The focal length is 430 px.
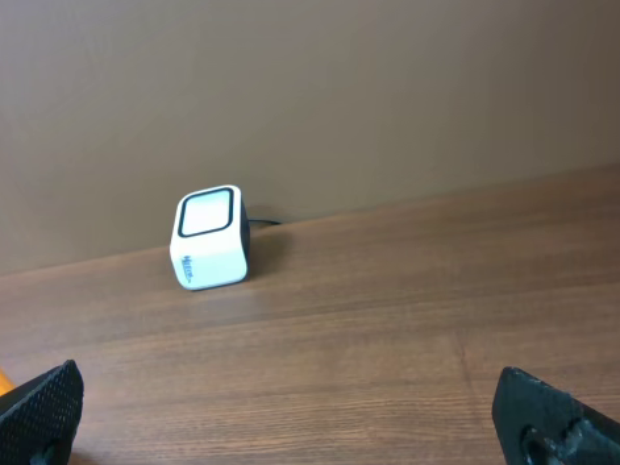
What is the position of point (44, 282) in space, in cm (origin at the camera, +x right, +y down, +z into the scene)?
(-41.5, 7.8, 64.2)

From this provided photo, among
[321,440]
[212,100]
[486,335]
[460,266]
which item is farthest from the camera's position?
[212,100]

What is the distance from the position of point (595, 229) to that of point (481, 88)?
21.7 centimetres

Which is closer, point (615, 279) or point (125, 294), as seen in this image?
point (615, 279)

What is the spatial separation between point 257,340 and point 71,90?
1.431ft

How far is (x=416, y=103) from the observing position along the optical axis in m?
0.559

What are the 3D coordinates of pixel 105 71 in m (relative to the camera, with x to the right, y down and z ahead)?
(-0.273, -0.215, 0.553)

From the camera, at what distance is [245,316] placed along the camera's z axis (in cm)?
45.0

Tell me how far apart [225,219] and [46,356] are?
0.252 m

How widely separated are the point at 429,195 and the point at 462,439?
393 mm

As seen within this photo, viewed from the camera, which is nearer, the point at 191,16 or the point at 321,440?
the point at 321,440

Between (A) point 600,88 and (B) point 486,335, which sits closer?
(B) point 486,335

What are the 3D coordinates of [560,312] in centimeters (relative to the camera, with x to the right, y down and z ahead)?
(20.6, 6.6, 36.1)

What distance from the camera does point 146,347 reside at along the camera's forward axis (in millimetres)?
438

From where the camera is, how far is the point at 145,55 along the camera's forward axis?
1.782ft

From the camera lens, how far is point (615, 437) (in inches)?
2.58

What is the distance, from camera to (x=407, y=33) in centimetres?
52.2

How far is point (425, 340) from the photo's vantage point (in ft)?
1.194

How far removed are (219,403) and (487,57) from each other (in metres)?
0.496

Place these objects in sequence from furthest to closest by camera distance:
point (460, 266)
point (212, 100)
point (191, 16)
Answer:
point (212, 100) > point (191, 16) > point (460, 266)

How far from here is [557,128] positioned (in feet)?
1.861

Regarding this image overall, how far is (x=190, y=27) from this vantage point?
52.6 centimetres

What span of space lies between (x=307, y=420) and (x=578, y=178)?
484 millimetres
